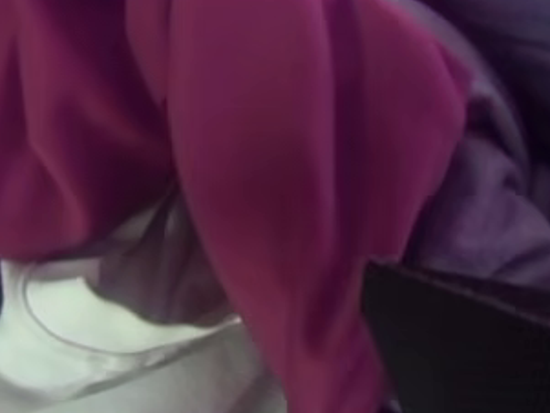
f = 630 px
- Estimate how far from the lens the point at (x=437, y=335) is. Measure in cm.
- 9 cm
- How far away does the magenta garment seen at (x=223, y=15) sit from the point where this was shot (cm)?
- 12 cm
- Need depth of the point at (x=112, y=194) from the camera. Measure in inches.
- 7 in
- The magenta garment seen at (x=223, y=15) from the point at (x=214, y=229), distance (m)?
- 0.04 m
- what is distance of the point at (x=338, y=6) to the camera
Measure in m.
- 0.13 m
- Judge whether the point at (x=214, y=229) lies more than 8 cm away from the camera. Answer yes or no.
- yes
